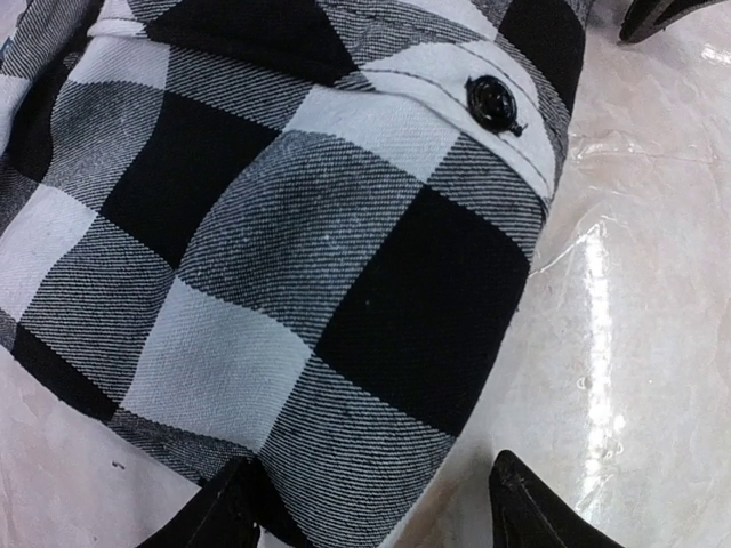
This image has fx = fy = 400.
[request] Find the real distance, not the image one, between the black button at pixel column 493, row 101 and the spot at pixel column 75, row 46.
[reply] Approx. 13.8 cm
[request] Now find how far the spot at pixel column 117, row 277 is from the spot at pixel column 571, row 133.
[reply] Approx. 14.1 cm
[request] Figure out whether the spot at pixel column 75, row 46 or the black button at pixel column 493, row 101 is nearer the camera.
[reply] The black button at pixel column 493, row 101
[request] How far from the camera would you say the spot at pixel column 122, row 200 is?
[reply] Approx. 8.7 cm
